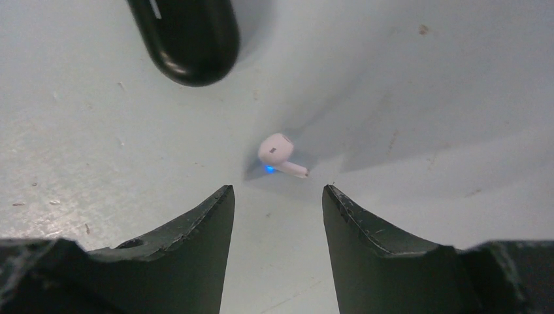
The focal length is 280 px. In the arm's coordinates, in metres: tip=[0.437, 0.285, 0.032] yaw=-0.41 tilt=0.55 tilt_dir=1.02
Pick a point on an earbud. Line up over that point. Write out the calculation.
Earbud: pixel (277, 146)
Where the gripper would land: (276, 181)
Error right in the picture ≈ 0.002 m
Error up in the picture ≈ 0.021 m
Picture right, in the arm's axes = (cos(yaw), sin(yaw)) = (cos(-0.41), sin(-0.41)) = (0.917, -0.399)
Picture up, in the arm's axes = (-sin(yaw), cos(yaw)) = (0.399, 0.917)
Move = error right · picture right + error up · picture up = 0.002 · (0.917, -0.399) + 0.021 · (0.399, 0.917) = (0.010, 0.018) m
Target = tip + move = (0.437, 0.285) + (0.010, 0.018) = (0.447, 0.303) m
Length of the move = √(0.010² + 0.018²) = 0.021 m
Lined up before the move (within 0.02 m)? 0.021 ≥ 0.02, so no
